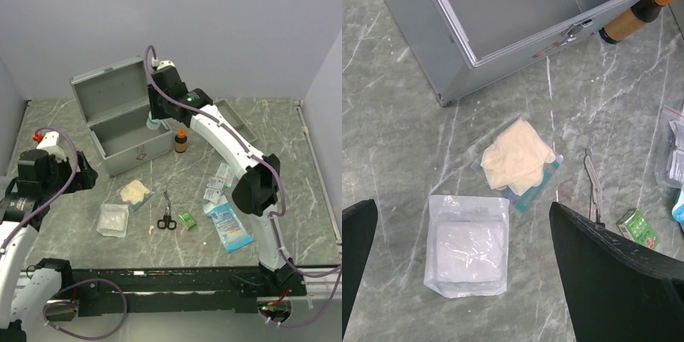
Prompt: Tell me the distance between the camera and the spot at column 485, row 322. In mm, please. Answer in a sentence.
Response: It's 349 millimetres away.

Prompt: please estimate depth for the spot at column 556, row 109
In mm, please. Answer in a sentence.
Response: It's 413 millimetres away.

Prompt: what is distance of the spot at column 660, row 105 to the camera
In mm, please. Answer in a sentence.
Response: Its depth is about 493 millimetres.

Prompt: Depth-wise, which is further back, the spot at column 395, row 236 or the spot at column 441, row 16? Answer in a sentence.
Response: The spot at column 395, row 236 is further away.

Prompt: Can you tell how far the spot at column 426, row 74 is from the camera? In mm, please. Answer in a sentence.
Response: I'd say 333 millimetres.

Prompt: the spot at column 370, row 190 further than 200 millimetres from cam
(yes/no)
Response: Yes.

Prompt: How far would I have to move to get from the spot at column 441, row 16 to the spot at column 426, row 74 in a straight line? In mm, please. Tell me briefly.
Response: Just about 98 millimetres.

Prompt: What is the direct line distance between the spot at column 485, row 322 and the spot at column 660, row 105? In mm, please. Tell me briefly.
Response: 398 millimetres or so.

